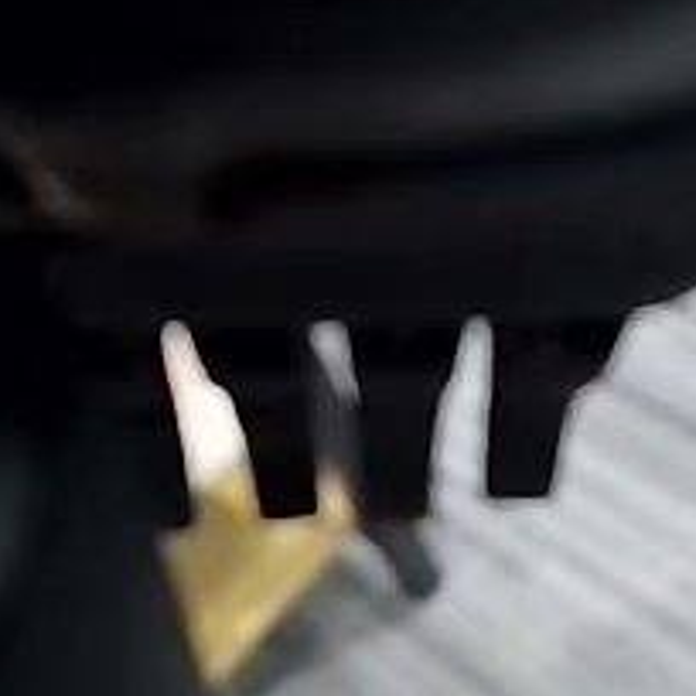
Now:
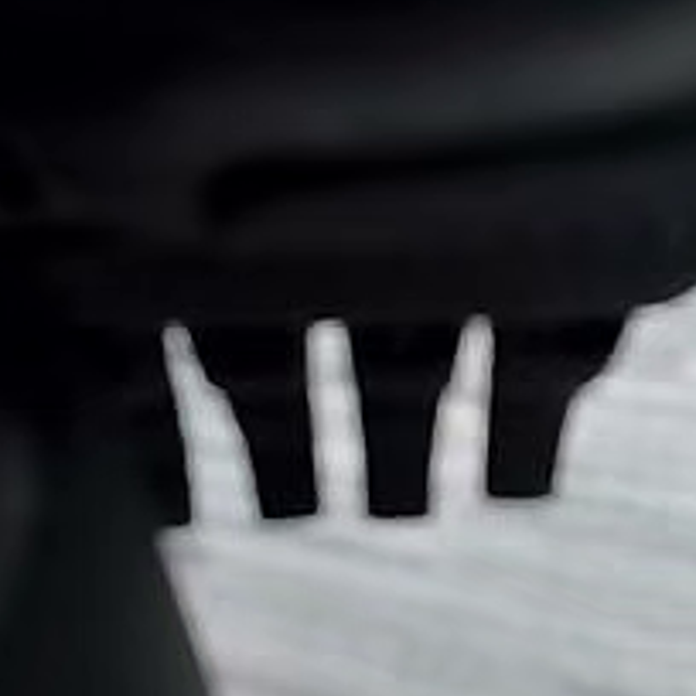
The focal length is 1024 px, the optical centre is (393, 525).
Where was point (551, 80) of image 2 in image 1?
on the gripper
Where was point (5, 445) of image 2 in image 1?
on the gripper
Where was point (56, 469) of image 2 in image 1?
on the gripper
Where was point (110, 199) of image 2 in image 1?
on the gripper
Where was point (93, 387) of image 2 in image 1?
on the gripper
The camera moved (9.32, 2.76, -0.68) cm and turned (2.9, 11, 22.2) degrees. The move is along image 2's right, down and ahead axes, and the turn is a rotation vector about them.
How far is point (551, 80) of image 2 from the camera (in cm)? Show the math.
In image 1: it moves with the camera, so can't triangulate
Depth by eye ≈ 5.0 cm
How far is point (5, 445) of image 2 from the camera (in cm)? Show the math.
In image 1: it moves with the camera, so can't triangulate
Depth by eye ≈ 6.8 cm
